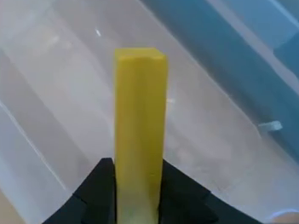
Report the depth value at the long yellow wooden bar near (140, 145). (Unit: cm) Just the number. 7.7
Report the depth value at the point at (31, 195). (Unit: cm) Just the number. 17.3
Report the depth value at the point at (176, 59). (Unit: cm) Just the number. 18.6
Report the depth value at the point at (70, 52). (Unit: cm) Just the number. 18.7
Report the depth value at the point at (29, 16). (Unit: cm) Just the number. 19.0
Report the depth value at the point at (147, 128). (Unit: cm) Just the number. 7.6
